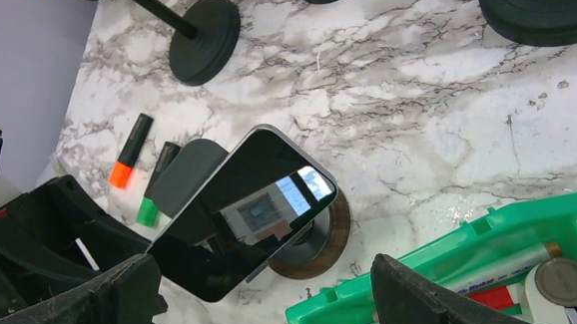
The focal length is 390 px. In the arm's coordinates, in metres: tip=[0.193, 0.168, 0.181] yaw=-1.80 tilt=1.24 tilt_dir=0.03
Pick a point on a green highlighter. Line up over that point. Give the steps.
Green highlighter: pixel (147, 215)
Going straight down, the gripper lands at: (364, 283)
Error right in the image ≈ -0.301 m
Error up in the image ≈ 0.108 m
Image right, in the arm's axes = (cos(yaw), sin(yaw)) = (cos(-1.80), sin(-1.80)) = (-0.227, -0.974)
Image up, in the arm's axes = (-sin(yaw), cos(yaw)) = (0.974, -0.227)
Move = error right * image right + error up * image up = -0.301 * (-0.227, -0.974) + 0.108 * (0.974, -0.227) = (0.174, 0.269) m
New position = tip + move = (0.193, 0.168) + (0.174, 0.269) = (0.367, 0.437) m
Length of the move = sqrt(0.174^2 + 0.269^2) = 0.320 m
Lined up before the move (within 0.02 m)? 0.320 >= 0.02, so no
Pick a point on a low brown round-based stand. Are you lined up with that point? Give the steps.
Low brown round-based stand: pixel (315, 250)
Going straight down, the gripper lands at: (364, 283)
Error right in the image ≈ -0.071 m
Error up in the image ≈ 0.038 m
Image right, in the arm's axes = (cos(yaw), sin(yaw)) = (cos(-1.80), sin(-1.80)) = (-0.227, -0.974)
Image up, in the arm's axes = (-sin(yaw), cos(yaw)) = (0.974, -0.227)
Move = error right * image right + error up * image up = -0.071 * (-0.227, -0.974) + 0.038 * (0.974, -0.227) = (0.053, 0.061) m
New position = tip + move = (0.193, 0.168) + (0.053, 0.061) = (0.246, 0.229) m
Length of the move = sqrt(0.053^2 + 0.061^2) = 0.081 m
Lined up (within 0.02 m)? 0.081 >= 0.02, so no
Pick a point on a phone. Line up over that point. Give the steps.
Phone: pixel (260, 199)
Going straight down, the gripper lands at: (364, 283)
Error right in the image ≈ -0.062 m
Error up in the image ≈ 0.058 m
Image right, in the arm's axes = (cos(yaw), sin(yaw)) = (cos(-1.80), sin(-1.80)) = (-0.227, -0.974)
Image up, in the arm's axes = (-sin(yaw), cos(yaw)) = (0.974, -0.227)
Move = error right * image right + error up * image up = -0.062 * (-0.227, -0.974) + 0.058 * (0.974, -0.227) = (0.071, 0.047) m
New position = tip + move = (0.193, 0.168) + (0.071, 0.047) = (0.264, 0.215) m
Length of the move = sqrt(0.071^2 + 0.047^2) = 0.085 m
Lined up before the move (within 0.02 m)? 0.085 >= 0.02, so no
